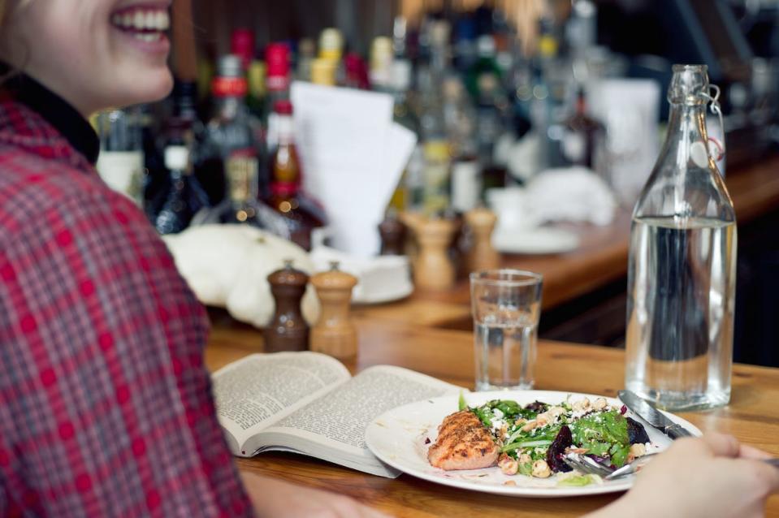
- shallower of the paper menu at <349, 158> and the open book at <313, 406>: The open book
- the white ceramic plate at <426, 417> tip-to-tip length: 26.8 cm
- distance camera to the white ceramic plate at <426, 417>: 131.7 cm
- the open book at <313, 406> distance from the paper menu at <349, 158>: 75.4 cm
